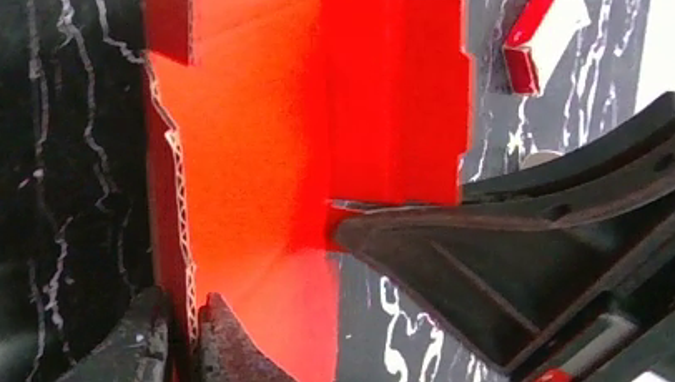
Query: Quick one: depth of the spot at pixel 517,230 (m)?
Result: About 0.257 m.
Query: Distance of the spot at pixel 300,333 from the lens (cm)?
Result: About 27.8 cm.
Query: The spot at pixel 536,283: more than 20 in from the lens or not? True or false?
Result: False.
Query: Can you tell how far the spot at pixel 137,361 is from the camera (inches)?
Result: About 3.8 in.
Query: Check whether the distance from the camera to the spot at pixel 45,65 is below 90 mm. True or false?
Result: False.
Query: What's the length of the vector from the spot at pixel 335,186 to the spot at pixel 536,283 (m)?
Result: About 0.078 m.
